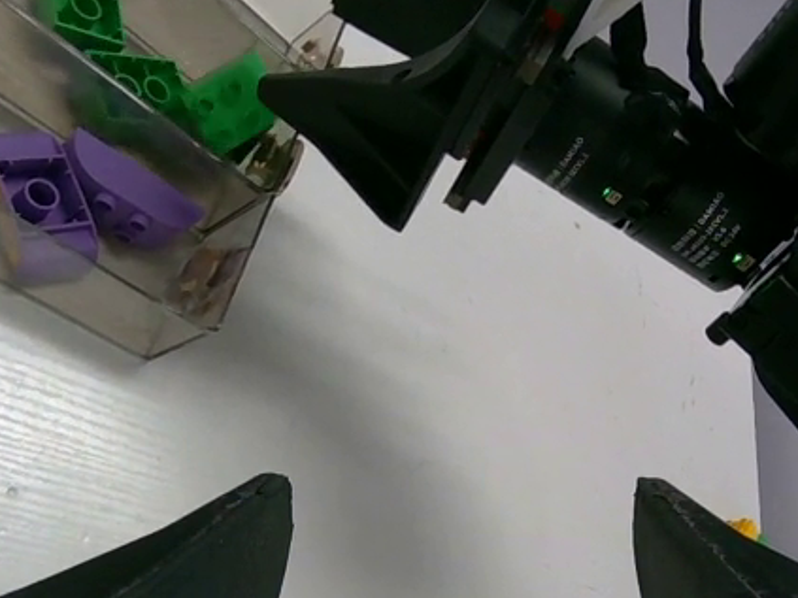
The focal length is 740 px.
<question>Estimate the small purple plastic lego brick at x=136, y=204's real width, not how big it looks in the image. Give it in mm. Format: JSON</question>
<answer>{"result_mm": 35}</answer>
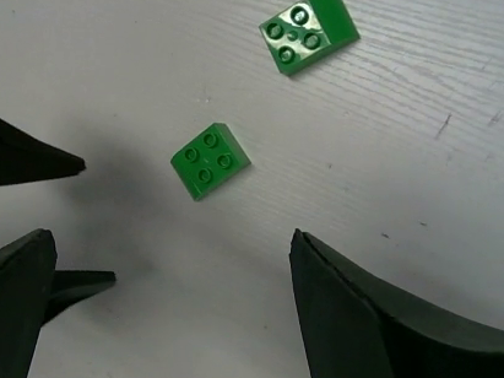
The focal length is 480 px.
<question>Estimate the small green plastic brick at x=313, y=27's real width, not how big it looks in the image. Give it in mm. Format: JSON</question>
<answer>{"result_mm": 34}</answer>
